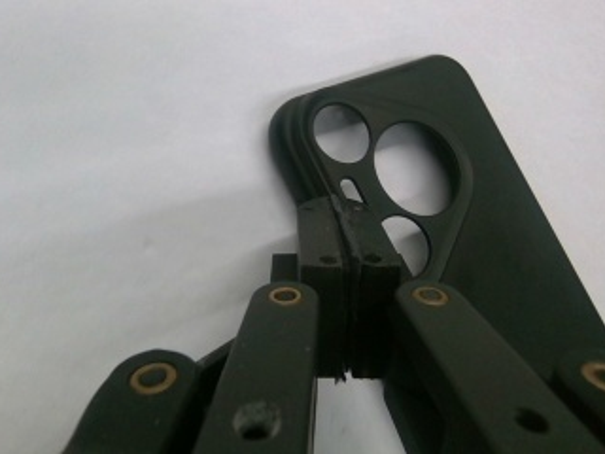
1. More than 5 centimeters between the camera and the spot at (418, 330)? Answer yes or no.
Yes.
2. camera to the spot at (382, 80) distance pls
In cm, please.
Approximately 12.6 centimeters.
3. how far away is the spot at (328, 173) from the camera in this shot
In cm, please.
Approximately 10.4 centimeters.
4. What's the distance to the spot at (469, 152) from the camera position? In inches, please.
Approximately 5.2 inches.
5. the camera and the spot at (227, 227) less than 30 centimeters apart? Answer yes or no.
Yes.
